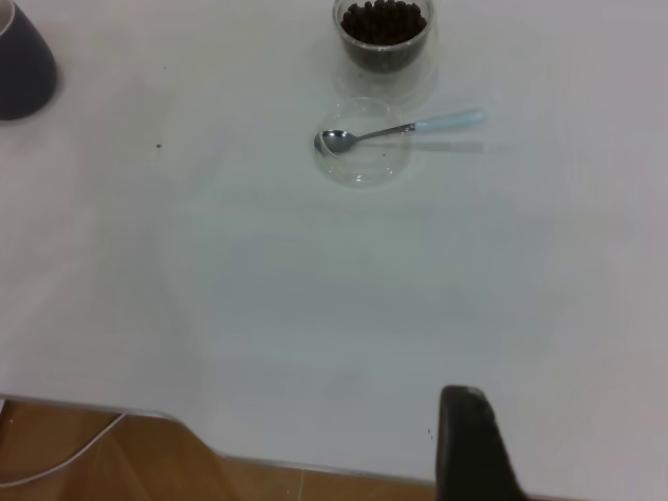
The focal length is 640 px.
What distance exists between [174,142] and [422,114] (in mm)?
228

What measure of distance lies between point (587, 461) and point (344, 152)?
31.3 centimetres

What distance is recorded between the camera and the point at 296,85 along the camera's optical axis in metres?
0.617

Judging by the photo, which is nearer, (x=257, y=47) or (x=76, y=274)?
(x=76, y=274)

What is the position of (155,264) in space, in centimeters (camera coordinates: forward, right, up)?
(53.4, -14.8, -1.2)

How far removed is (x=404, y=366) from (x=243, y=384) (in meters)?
0.121

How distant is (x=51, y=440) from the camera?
1407 mm

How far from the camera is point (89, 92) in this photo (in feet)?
2.067

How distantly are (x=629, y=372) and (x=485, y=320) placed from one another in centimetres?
10.5

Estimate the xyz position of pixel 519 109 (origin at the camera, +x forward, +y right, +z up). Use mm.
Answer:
(586, 167, 127)

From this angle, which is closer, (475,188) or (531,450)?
(531,450)

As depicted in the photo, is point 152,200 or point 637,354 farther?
point 152,200

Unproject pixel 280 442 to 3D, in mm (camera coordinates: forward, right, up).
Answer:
(460, -38, -137)

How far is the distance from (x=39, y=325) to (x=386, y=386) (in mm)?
279

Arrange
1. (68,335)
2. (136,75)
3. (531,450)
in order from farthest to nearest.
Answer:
(136,75)
(68,335)
(531,450)

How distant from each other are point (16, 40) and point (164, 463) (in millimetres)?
1032

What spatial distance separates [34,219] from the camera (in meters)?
0.563

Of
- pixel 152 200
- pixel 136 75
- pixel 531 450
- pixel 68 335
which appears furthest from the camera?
pixel 136 75

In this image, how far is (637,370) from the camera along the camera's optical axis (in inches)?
18.41

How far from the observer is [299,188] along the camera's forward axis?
561mm

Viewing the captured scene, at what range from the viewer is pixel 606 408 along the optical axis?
456 millimetres

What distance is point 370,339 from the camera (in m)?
0.491

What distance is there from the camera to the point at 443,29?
0.639 meters
